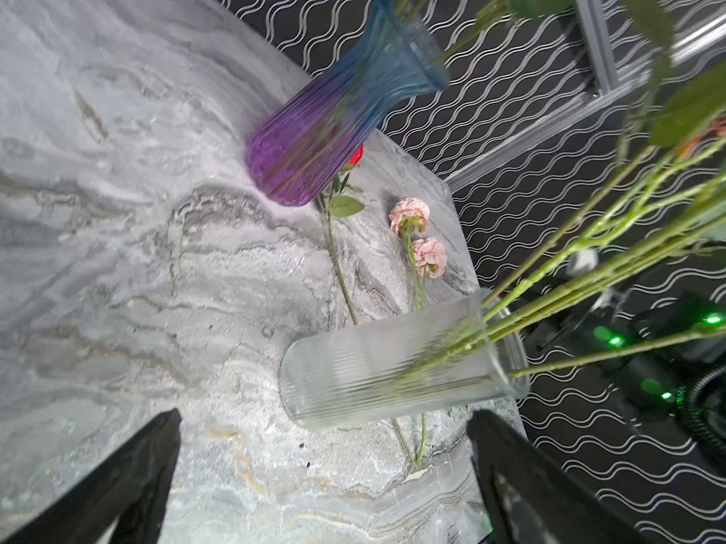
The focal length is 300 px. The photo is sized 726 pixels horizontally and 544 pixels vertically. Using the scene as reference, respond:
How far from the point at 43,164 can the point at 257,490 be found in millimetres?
293

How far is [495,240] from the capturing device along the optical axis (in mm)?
876

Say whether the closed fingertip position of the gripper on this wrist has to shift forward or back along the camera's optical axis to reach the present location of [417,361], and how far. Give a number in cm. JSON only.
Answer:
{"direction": "forward", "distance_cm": 13.8}

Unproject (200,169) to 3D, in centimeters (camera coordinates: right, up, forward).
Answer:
(-17.5, 10.3, 30.3)

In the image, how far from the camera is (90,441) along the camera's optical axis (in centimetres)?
18.1

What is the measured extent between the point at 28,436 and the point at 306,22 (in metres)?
0.61

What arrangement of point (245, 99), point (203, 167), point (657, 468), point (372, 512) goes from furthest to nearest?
point (657, 468), point (245, 99), point (372, 512), point (203, 167)

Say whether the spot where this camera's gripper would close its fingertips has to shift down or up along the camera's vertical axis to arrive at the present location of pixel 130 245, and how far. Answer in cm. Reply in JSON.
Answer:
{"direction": "up", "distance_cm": 6.6}

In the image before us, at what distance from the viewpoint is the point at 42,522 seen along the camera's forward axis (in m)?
0.05

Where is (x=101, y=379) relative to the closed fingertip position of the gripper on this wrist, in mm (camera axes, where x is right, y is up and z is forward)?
(-167, -24, 97)

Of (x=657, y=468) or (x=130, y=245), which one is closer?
(x=130, y=245)

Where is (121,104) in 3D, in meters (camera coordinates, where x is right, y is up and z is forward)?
(-0.231, 0.149, 0.258)

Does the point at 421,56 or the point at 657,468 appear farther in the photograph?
the point at 657,468

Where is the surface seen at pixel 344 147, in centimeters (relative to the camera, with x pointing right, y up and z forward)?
(-2.2, 12.5, 32.0)

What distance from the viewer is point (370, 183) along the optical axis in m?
0.58

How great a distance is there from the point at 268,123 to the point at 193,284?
184mm

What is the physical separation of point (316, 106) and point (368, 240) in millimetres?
244

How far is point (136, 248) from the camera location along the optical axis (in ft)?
0.76

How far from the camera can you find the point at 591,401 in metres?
0.69

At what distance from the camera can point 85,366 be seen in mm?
188

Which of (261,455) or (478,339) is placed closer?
(478,339)

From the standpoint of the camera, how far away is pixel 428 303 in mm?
591

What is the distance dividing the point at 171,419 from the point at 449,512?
45.7 cm

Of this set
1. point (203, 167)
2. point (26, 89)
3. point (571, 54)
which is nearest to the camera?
point (26, 89)

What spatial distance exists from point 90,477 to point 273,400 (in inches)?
9.34

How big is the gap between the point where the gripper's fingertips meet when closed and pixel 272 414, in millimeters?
216

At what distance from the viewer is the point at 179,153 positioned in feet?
0.95
